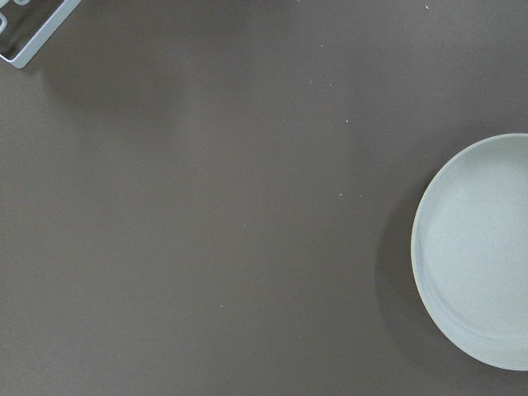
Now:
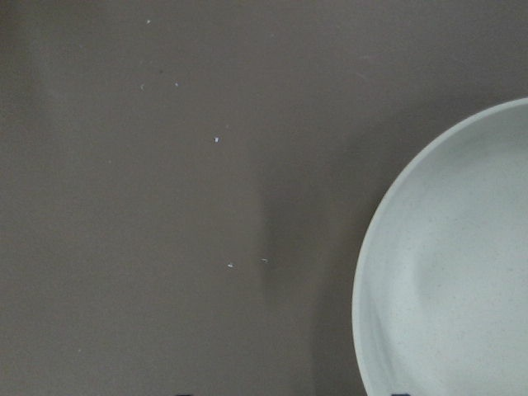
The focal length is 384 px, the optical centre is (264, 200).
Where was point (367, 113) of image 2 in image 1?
[431, 123]
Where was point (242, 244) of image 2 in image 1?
[347, 182]
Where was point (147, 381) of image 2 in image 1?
[278, 249]
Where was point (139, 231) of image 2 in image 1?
[291, 162]
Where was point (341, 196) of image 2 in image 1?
[408, 166]
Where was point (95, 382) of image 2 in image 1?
[248, 244]
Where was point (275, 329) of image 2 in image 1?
[357, 234]
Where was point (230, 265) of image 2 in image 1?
[339, 192]
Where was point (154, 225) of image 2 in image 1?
[300, 160]
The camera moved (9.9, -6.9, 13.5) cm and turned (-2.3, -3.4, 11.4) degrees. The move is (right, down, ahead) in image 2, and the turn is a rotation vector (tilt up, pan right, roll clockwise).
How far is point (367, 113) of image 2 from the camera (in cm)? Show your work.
Same point in image 1: (431, 123)
Lens distortion: small
Corrected for the turn = (431, 123) rotated by (2.3, 3.4, -11.4) degrees = (440, 69)
Disparity in x = 440 - 367 = 73 px
Pixels from centre = 440 - 264 = 176 px
Depth = (focal length · move right - pixels from centre · move ahead) / disparity = (384 · 9.9 - 176 · 13.5) / 73 = (3801.6 - 2376) / 73 = 1425.6 / 73 = 19.5 cm
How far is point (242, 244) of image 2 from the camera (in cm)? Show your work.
Same point in image 1: (347, 182)
Lens distortion: small
Corrected for the turn = (347, 182) rotated by (2.3, 3.4, -11.4) degrees = (365, 148)
Disparity in x = 365 - 242 = 123 px
Pixels from centre = 365 - 264 = 101 px
Depth = (focal length · move right - pixels from centre · move ahead) / disparity = (384 · 9.9 - 101 · 13.5) / 123 = (3801.6 - 1363.5) / 123 = 2438.1 / 123 = 19.8 cm
